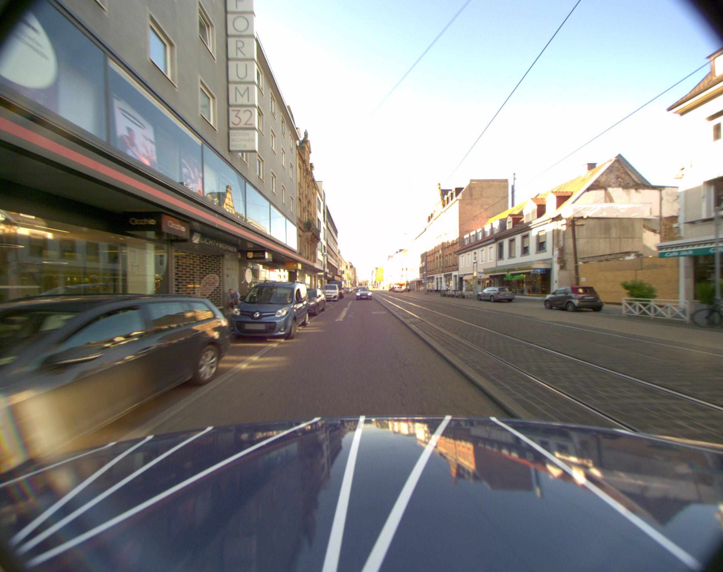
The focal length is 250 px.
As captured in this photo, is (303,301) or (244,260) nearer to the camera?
(303,301)

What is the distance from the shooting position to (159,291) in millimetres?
8087

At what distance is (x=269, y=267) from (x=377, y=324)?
10.2m

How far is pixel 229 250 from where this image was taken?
11.2m

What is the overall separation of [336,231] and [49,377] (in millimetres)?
66353

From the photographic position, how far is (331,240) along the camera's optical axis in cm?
5394

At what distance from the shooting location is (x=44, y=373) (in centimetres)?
214

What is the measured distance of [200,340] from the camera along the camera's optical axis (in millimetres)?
4032

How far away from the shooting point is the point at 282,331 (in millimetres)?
7078

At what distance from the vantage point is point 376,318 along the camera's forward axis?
43.3ft

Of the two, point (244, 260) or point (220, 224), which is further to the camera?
point (244, 260)

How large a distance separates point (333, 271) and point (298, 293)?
50.2 m

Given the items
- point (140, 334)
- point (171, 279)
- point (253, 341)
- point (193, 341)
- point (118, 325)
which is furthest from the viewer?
point (171, 279)

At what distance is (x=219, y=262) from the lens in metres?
11.7

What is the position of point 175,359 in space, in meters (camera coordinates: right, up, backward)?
(-2.51, -0.94, -3.39)

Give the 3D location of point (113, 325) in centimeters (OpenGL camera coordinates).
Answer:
(-275, -40, -280)

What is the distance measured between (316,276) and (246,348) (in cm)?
2964

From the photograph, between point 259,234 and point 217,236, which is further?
point 259,234

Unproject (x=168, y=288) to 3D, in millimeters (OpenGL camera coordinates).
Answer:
(-6472, -5, -8437)

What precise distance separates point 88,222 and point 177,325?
16.1ft

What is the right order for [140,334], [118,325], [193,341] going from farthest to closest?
[193,341] → [140,334] → [118,325]

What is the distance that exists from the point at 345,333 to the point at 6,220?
7972mm

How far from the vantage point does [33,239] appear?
6924 millimetres
